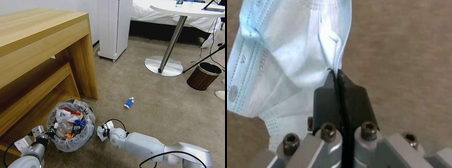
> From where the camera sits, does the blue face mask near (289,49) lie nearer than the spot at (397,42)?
yep
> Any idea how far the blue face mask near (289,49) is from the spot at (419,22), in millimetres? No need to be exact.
154 millimetres
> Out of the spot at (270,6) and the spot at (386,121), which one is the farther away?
the spot at (386,121)
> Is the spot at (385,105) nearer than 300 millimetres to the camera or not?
yep
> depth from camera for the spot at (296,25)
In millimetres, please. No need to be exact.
151 millimetres
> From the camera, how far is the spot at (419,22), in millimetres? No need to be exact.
222 millimetres
